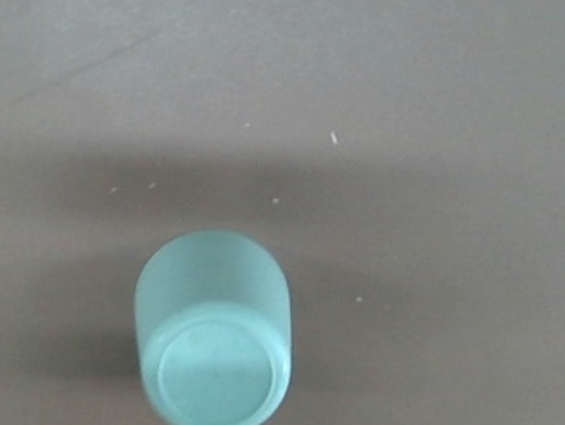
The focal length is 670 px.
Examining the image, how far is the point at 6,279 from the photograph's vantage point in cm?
31.2

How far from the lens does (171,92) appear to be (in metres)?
0.31

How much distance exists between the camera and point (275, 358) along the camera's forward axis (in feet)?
0.82

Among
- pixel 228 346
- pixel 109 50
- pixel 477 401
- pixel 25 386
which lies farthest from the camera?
pixel 477 401

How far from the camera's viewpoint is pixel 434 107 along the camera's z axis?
323 millimetres

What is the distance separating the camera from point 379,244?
33.3 centimetres

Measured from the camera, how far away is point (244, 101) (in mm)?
311

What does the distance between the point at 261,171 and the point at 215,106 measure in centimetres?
3.7

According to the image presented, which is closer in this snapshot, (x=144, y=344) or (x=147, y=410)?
(x=144, y=344)

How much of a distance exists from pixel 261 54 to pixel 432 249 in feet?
0.41

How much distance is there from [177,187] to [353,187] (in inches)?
3.28

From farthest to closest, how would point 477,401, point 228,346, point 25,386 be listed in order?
point 477,401, point 25,386, point 228,346

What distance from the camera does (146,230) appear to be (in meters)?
0.32

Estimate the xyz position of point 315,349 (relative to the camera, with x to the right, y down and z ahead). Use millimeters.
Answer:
(16, 70, 340)

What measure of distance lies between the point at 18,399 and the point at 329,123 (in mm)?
208

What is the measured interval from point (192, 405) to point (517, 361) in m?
0.19

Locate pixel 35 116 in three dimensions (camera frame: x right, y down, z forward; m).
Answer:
(-0.113, -0.045, 0.299)

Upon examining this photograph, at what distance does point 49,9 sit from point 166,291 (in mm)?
136

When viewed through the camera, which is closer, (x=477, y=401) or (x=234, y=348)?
(x=234, y=348)

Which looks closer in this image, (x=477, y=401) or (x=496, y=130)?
(x=496, y=130)

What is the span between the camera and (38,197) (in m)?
0.31

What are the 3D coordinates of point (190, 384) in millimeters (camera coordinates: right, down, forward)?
(-34, 65, 247)

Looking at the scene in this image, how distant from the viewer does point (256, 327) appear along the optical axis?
247 millimetres
